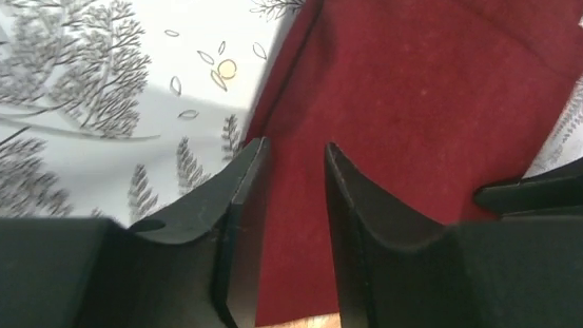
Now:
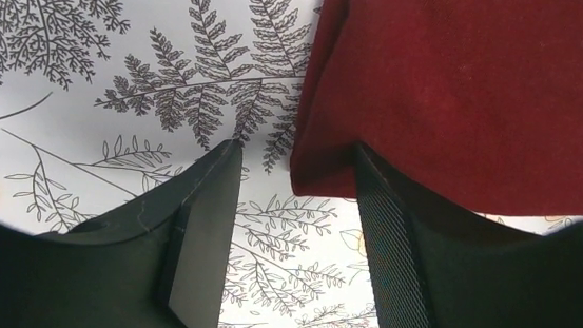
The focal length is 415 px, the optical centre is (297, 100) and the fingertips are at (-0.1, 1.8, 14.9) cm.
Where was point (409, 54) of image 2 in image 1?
[295, 207]
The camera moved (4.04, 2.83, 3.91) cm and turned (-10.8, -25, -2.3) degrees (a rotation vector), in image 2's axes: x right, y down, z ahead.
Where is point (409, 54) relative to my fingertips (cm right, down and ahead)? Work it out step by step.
In image 1: (295, 207)
Lens distortion: small
Corrected for the turn = (295, 207) rotated by (10.8, 25, 2.3) degrees = (482, 135)
Parallax in y = 135 - 54 = 81 px
Pixels from centre = 135 - 100 = 35 px
Depth = (focal length × move down - pixels from centre × move ahead) / parallax = (415 × 2.83 - 35 × 3.91) / 81 = (1174.45 - 136.85) / 81 = 1037.6 / 81 = 12.8 cm
Right of the camera = (x - centre x) × depth / focal length = (409 - 297) × 12.8 / 415 = 3.5 cm
Down from the camera = (y - centre y) × depth / focal length = (54 - 100) × 12.8 / 415 = -1.4 cm
Offset = (right, down, depth) - fingertips = (3.5, -1.4, 12.8) - (-0.1, 1.8, 14.9) = (3.6, -3.2, -2.1) cm
Would the fingertips close on that exact spot? no
